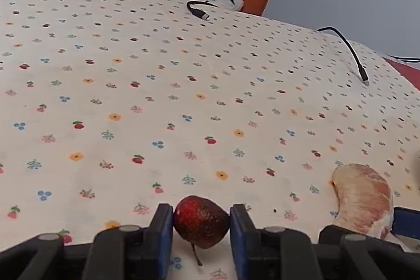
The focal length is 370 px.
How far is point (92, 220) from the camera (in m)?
0.17
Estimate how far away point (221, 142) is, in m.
0.26
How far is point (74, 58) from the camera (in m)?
0.29
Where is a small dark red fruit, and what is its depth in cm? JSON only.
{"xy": [201, 222], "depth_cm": 14.7}
